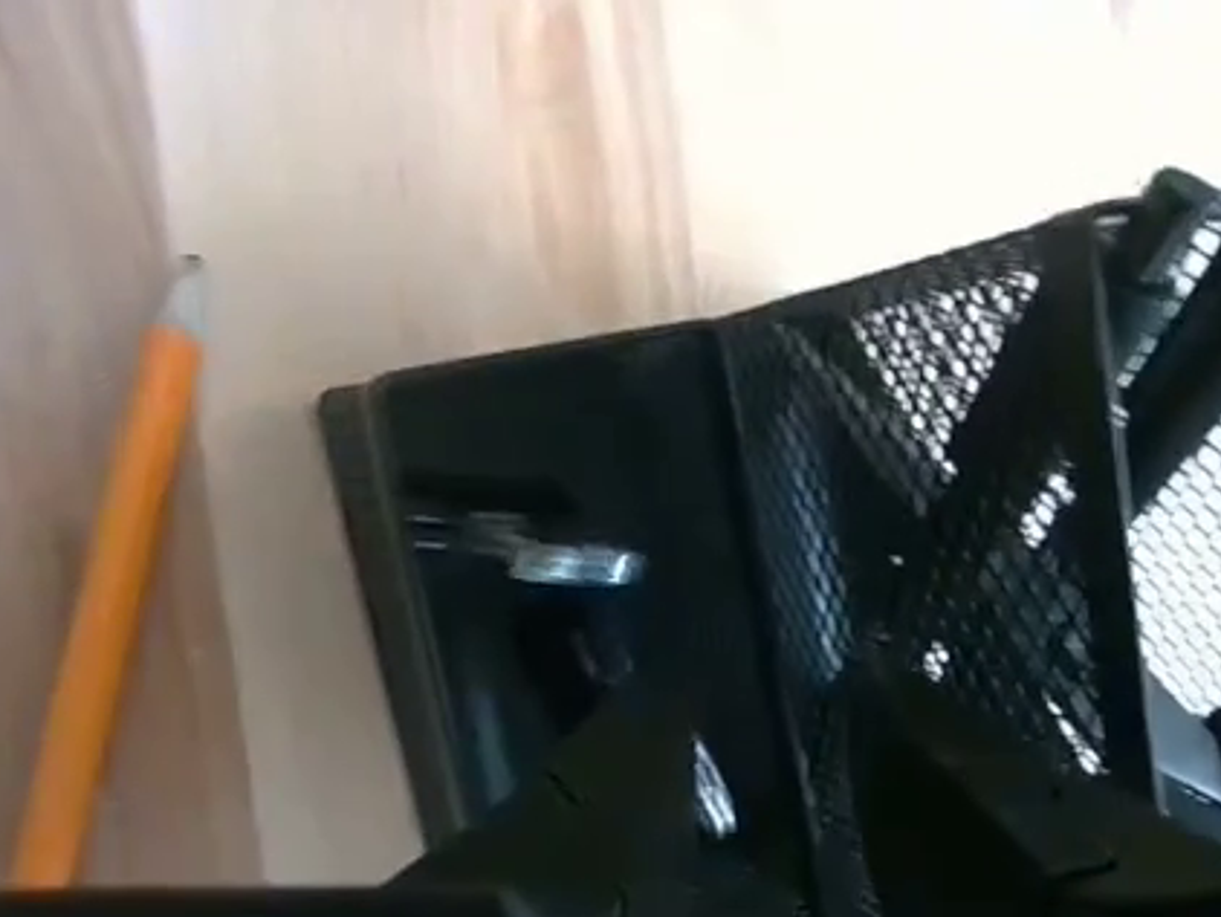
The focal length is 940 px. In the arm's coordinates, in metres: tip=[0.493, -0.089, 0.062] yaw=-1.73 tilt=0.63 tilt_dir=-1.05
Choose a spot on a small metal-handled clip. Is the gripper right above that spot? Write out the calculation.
Small metal-handled clip: at (536, 559)
Going straight down, the gripper lands at: (586, 635)
Gap right in the picture ≈ -0.009 m
Gap up in the picture ≈ 0.013 m
Picture right, in the arm's axes = (cos(yaw), sin(yaw)) = (cos(-1.73), sin(-1.73)) = (-0.159, -0.987)
Picture up, in the arm's axes = (-sin(yaw), cos(yaw)) = (0.987, -0.159)
Move = gap right × picture right + gap up × picture up = -0.009 × (-0.159, -0.987) + 0.013 × (0.987, -0.159) = (0.014, 0.007) m
New position = tip + move = (0.493, -0.089) + (0.014, 0.007) = (0.507, -0.082) m
Length of the move = √(0.014² + 0.007²) = 0.016 m
Lined up (within 0.02 m)? 0.016 < 0.02, so yes
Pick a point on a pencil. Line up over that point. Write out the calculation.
Pencil: at (114, 565)
Going straight down, the gripper lands at: (586, 635)
Gap right in the picture ≈ -0.069 m
Gap up in the picture ≈ 0.012 m
Picture right, in the arm's axes = (cos(yaw), sin(yaw)) = (cos(-1.73), sin(-1.73)) = (-0.159, -0.987)
Picture up, in the arm's axes = (-sin(yaw), cos(yaw)) = (0.987, -0.159)
Move = gap right × picture right + gap up × picture up = -0.069 × (-0.159, -0.987) + 0.012 × (0.987, -0.159) = (0.023, 0.066) m
New position = tip + move = (0.493, -0.089) + (0.023, 0.066) = (0.516, -0.023) m
Length of the move = √(0.023² + 0.066²) = 0.070 m
Lined up before the move (within 0.02 m)? 0.070 ≥ 0.02, so no
